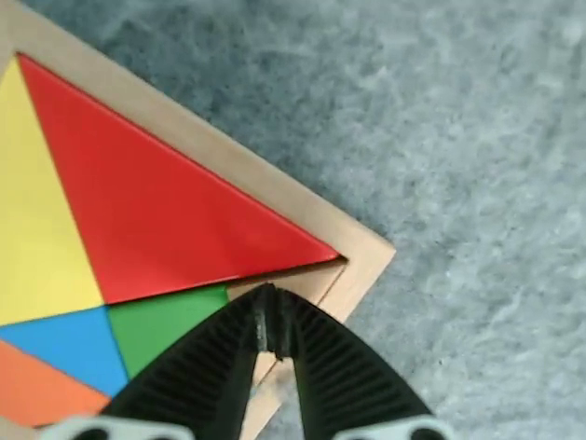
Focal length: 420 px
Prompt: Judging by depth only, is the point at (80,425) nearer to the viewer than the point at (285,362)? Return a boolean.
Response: True

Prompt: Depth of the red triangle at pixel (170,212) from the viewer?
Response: 11.5 cm

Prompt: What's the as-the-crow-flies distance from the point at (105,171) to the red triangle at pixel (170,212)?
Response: 1.9 cm

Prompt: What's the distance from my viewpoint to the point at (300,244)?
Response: 11.7 cm

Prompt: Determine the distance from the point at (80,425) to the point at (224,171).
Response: 6.6 cm

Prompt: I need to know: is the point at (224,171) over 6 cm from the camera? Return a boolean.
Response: True

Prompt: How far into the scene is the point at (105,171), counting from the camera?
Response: 11.2 cm

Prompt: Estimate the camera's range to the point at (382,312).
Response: 13.2 cm

